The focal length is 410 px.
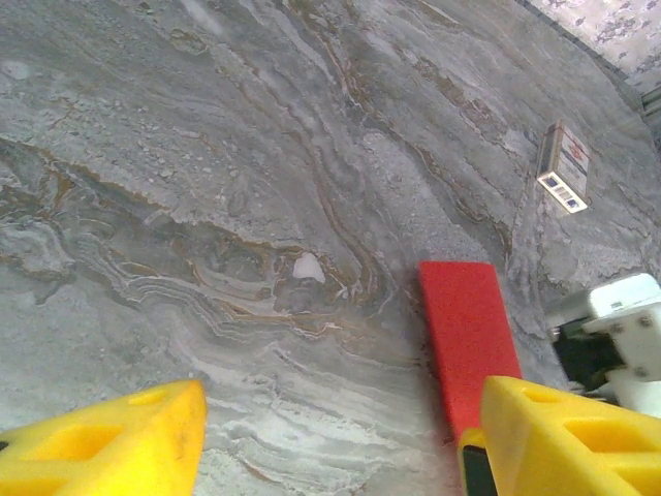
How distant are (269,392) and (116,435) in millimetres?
151

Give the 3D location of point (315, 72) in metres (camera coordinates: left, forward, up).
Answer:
(0.015, 0.299, 0.130)

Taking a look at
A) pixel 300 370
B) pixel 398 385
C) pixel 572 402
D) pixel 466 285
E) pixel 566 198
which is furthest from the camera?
pixel 566 198

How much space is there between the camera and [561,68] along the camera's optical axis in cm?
52.7

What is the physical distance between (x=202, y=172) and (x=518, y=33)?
45.6 cm

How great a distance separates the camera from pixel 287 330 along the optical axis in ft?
0.753

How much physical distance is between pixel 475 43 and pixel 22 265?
44.6cm

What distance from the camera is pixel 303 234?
0.253m

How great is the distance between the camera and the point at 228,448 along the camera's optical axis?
0.196 m

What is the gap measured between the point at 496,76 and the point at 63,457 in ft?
1.569

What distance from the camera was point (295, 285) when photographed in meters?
0.240

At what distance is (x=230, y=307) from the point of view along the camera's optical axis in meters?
0.217

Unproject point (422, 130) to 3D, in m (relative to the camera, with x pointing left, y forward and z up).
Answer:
(-0.074, 0.343, 0.100)

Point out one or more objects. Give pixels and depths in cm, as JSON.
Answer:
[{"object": "paper", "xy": [467, 330], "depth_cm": 28.2}]

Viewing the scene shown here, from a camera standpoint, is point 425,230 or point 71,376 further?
point 425,230

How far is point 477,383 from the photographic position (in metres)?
0.272

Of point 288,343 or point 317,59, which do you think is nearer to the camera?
point 288,343

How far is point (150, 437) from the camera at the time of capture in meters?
0.068
